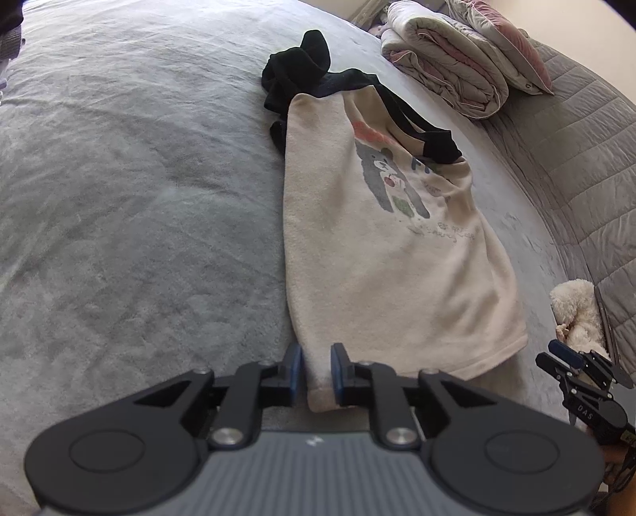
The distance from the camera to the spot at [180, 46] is 0.28 m.
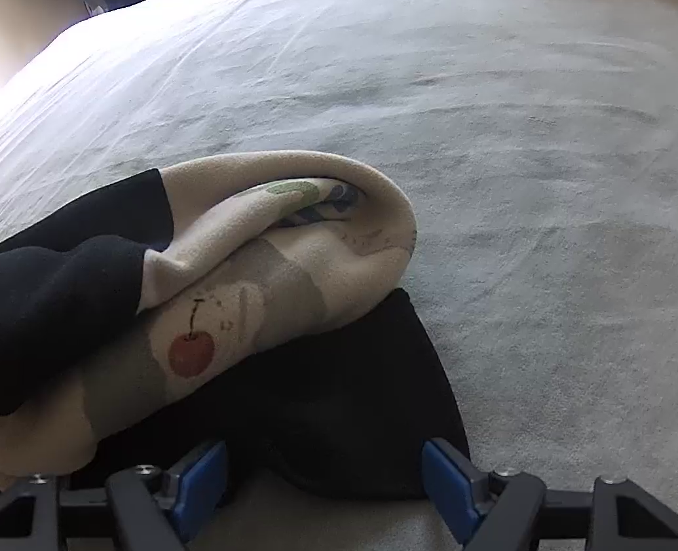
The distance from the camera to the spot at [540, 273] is 0.20 m.
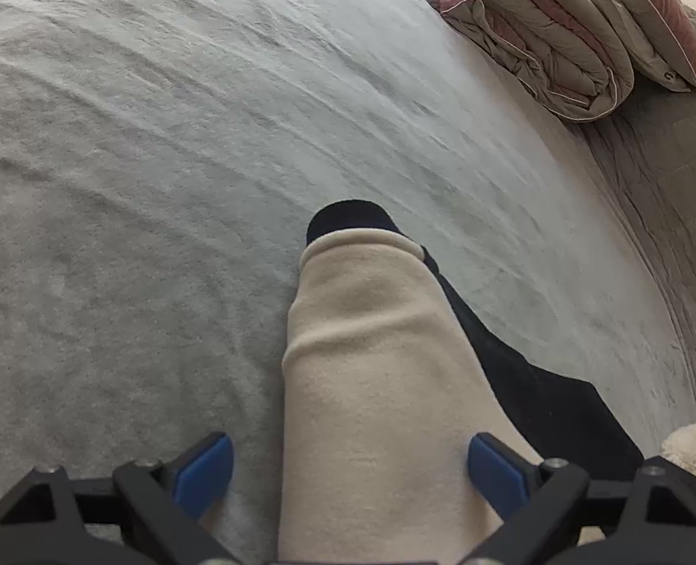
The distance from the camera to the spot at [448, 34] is 0.73 m.
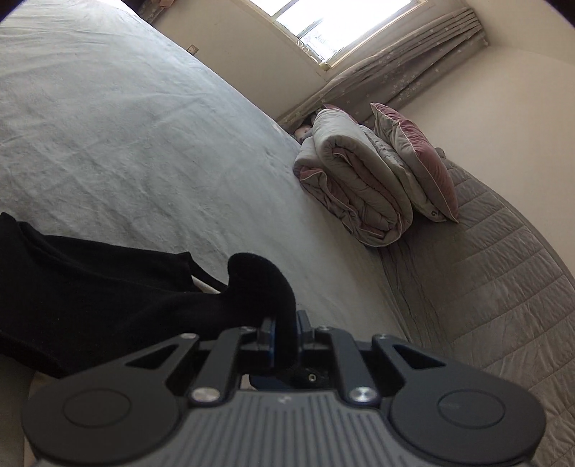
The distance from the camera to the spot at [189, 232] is 0.36 m.
